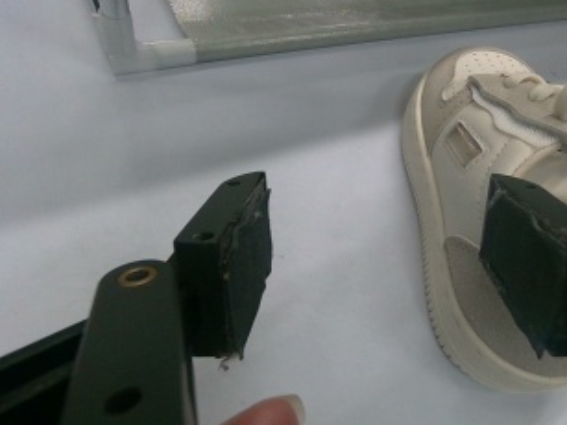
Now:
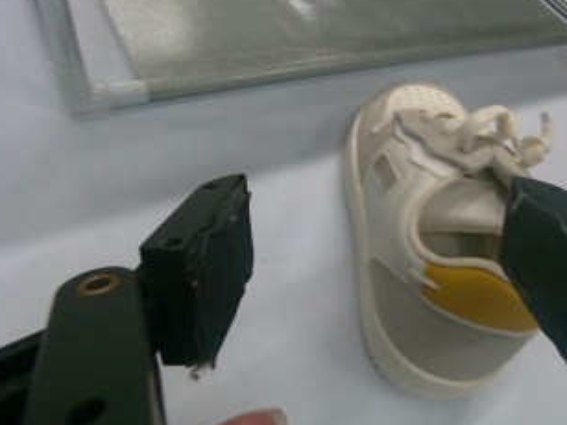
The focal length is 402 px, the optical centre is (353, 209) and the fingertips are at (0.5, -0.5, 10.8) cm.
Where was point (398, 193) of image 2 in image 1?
[484, 164]
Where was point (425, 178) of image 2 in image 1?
[518, 148]
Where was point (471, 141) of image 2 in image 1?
out of view
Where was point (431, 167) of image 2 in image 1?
[524, 136]
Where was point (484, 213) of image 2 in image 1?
out of view
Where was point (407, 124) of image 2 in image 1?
[487, 89]
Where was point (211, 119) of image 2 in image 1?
[261, 83]
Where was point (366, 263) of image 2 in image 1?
[440, 243]
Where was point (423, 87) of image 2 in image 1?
[493, 53]
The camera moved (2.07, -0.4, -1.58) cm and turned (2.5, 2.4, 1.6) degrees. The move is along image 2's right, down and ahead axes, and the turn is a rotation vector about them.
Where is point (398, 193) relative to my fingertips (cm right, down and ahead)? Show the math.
In image 1: (484, 164)
Lens distortion: small
Corrected for the turn = (484, 164) rotated by (-2.5, -2.4, -1.6) degrees = (464, 179)
Disparity in x = 464 - 398 = 66 px
Pixels from centre = 464 - 353 = 111 px
Depth = (focal length * move right - pixels from centre * move ahead) / disparity = (402 * 2.07 - 111 * (-1.58)) / 66 = (832.14 - (-175.38)) / 66 = 1007.52 / 66 = 15.3 cm
Right of the camera = (x - centre x) * depth / focal length = (398 - 353) * 15.3 / 402 = 1.7 cm
Down from the camera = (y - centre y) * depth / focal length = (193 - 209) * 15.3 / 402 = -0.6 cm
From the fingertips = (right, down, depth) - fingertips = (1.7, -0.6, 15.3) - (0.5, -0.5, 10.8) = (1.2, -0.1, 4.5) cm
Between the fingers? no
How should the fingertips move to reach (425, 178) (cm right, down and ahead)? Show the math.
In image 1: (518, 148)
Lens distortion: small
Corrected for the turn = (518, 148) rotated by (-2.5, -2.4, -1.6) degrees = (496, 162)
Disparity in x = 496 - 425 = 71 px
Pixels from centre = 496 - 353 = 143 px
Depth = (focal length * move right - pixels from centre * move ahead) / disparity = (402 * 2.07 - 143 * (-1.58)) / 71 = (832.14 - (-225.94)) / 71 = 1058.08 / 71 = 14.9 cm
Right of the camera = (x - centre x) * depth / focal length = (425 - 353) * 14.9 / 402 = 2.7 cm
Down from the camera = (y - centre y) * depth / focal length = (178 - 209) * 14.9 / 402 = -1.1 cm
From the fingertips = (right, down, depth) - fingertips = (2.7, -1.1, 14.9) - (0.5, -0.5, 10.8) = (2.2, -0.6, 4.1) cm
Between the fingers? no
